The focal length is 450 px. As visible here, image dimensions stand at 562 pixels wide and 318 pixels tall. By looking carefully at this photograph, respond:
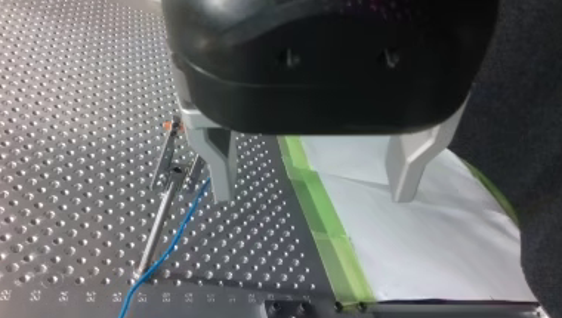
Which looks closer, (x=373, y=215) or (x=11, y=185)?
(x=11, y=185)

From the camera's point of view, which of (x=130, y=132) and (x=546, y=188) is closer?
(x=130, y=132)

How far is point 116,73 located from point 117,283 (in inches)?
13.72

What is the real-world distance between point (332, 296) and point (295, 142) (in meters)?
0.270

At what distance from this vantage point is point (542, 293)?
61.4 centimetres

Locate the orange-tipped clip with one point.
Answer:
(169,126)

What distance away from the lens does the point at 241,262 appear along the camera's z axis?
0.449m

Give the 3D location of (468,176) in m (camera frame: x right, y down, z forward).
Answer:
(0.347, 0.033, 0.837)

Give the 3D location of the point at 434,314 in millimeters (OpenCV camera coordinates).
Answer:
(174, 177, 510)

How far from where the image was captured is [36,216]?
0.398 meters

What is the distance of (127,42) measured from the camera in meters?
0.711

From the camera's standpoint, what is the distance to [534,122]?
773 mm

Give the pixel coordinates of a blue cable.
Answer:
(172, 246)

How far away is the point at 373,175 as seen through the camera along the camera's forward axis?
27.31 inches

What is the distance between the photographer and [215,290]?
0.410 meters

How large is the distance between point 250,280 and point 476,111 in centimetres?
61.7

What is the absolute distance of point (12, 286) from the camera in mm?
341

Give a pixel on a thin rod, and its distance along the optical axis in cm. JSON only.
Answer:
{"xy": [156, 224], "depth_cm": 35.6}

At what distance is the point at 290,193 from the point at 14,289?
31.9 centimetres
